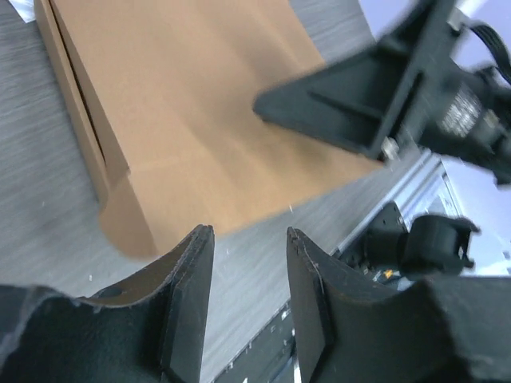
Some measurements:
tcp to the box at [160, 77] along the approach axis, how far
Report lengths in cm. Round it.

About 14 cm.

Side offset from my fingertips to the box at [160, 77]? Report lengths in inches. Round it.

Left 3 in.

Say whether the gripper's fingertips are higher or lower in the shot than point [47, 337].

Higher.

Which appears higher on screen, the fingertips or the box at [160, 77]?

The box at [160, 77].

